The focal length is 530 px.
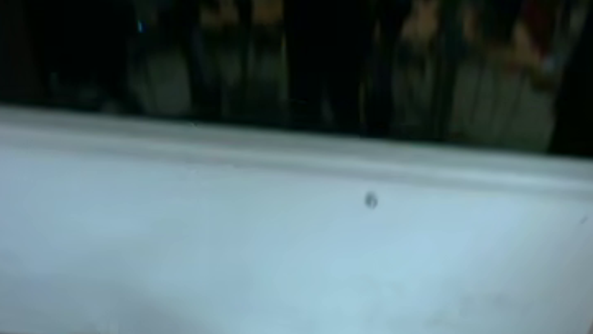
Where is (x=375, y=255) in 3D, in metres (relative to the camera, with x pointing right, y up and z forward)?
(0.110, -0.123, 0.730)

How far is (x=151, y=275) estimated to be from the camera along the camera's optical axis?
81.3 cm

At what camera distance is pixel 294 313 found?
803mm

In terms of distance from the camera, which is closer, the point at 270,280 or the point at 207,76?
the point at 207,76

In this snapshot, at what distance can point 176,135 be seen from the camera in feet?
2.375

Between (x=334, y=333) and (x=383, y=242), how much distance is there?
0.607ft

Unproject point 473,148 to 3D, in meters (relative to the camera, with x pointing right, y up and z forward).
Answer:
(0.235, 0.024, 0.684)

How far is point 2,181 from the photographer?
777 millimetres

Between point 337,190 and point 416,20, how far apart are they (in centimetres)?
23.3

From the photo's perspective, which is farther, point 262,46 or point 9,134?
point 9,134

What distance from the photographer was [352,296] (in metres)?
0.769

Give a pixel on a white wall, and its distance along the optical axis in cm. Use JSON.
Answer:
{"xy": [329, 254], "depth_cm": 74.1}

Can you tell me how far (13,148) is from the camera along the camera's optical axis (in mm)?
749

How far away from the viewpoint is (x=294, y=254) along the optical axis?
2.465 feet

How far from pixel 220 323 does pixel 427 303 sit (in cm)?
31.8

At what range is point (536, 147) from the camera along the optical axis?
0.667m

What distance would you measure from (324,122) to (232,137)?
12.3 centimetres

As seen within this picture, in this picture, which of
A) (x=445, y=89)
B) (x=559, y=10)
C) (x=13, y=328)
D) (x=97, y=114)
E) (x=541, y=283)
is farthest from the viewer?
(x=13, y=328)
